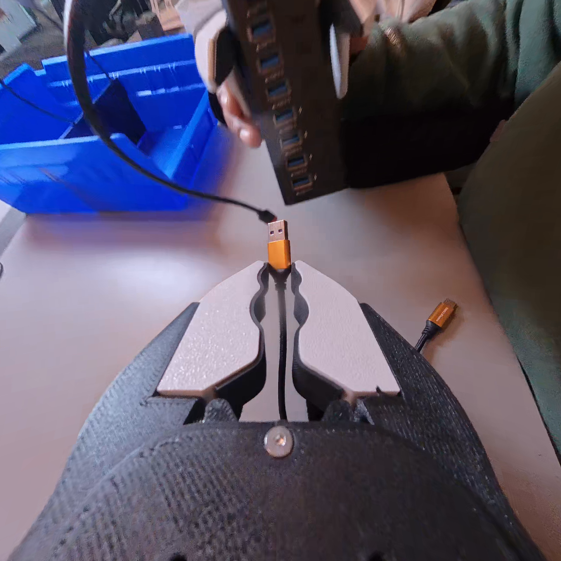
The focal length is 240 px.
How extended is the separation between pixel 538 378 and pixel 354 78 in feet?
0.988

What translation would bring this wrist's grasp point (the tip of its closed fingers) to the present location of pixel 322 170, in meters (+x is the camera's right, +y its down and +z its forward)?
(0.029, -0.067, 0.018)

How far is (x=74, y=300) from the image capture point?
0.859 feet

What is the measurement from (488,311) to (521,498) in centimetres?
11.8

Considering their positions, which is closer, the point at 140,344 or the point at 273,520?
the point at 273,520

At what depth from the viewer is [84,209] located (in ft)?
1.057

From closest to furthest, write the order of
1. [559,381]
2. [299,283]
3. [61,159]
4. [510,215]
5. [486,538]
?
[486,538] < [299,283] < [559,381] < [510,215] < [61,159]

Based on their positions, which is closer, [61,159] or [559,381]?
[559,381]

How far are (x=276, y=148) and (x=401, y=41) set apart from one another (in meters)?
0.205

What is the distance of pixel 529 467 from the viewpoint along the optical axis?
0.143m

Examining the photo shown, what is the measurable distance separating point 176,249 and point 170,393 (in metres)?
0.239

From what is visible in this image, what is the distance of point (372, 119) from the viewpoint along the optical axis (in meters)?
0.284

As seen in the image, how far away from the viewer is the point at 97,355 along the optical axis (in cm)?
22.6

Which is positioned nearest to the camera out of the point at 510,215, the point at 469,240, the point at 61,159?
the point at 510,215

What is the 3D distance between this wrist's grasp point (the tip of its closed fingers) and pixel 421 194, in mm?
206

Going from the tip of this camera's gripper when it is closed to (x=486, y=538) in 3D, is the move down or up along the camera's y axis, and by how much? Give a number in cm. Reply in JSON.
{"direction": "down", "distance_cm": 5.1}

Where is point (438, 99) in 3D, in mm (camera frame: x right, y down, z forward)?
(175, -201, 261)

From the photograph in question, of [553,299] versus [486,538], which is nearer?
[486,538]

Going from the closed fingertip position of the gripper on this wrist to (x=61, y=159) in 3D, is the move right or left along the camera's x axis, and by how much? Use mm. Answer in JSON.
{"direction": "left", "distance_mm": 221}

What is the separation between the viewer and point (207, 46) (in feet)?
0.393

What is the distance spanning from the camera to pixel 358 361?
0.236ft

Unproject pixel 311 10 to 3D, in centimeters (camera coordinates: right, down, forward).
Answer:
(1.6, -14.0, 12.2)

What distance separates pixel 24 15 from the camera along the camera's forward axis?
3797 millimetres

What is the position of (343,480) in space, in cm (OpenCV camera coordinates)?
(1.2, 3.8, 4.4)

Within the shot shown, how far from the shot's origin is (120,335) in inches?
9.14

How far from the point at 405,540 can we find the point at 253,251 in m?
0.234

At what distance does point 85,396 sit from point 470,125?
1.566 ft
